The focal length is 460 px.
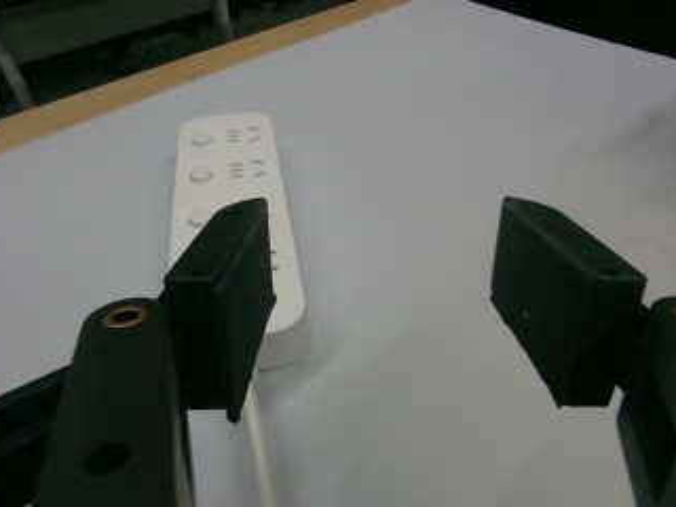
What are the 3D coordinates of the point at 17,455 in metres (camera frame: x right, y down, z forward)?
(-0.046, 0.029, 0.066)

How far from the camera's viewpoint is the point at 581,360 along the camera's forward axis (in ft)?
0.258

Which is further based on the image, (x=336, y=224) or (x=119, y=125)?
(x=119, y=125)

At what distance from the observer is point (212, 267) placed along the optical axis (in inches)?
3.14

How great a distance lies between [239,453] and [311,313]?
0.083 meters

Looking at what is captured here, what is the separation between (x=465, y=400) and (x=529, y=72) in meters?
0.390

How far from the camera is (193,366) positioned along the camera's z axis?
0.082 m

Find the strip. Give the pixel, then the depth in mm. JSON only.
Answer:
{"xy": [222, 157], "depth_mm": 316}

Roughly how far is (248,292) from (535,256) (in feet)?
0.190

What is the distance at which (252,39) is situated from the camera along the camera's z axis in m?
0.594

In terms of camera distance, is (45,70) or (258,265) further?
(45,70)

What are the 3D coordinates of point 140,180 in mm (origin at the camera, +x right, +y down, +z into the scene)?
(-149, -55, 350)

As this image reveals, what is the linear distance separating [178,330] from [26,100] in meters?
1.927

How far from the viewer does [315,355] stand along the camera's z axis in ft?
0.791

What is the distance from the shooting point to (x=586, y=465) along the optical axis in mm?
197

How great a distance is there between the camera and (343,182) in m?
0.347

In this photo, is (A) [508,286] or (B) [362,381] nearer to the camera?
(A) [508,286]

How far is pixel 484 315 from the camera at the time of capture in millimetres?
257
